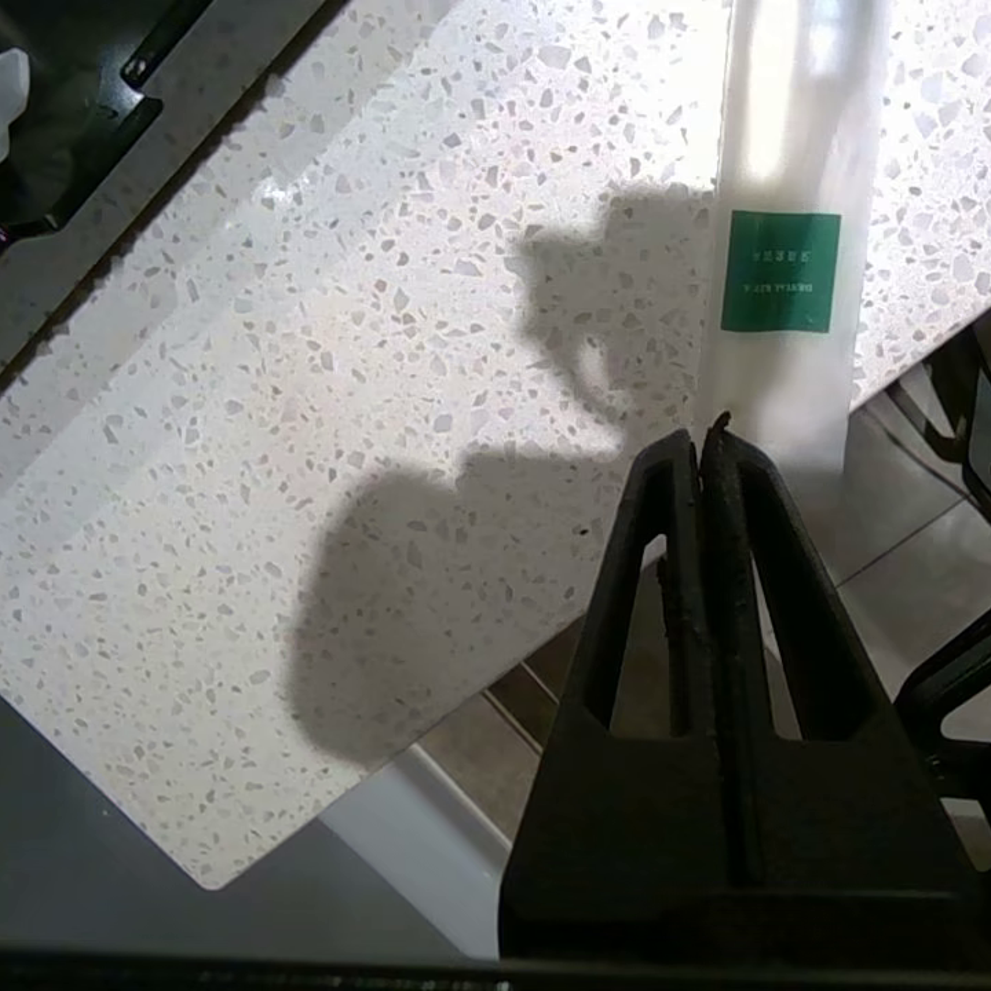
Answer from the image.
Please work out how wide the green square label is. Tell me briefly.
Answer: From the image, the width of the green square label is estimated at 2.6cm.
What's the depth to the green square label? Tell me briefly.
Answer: Seen from the camera, the green square label lies at a depth of 21.0cm.
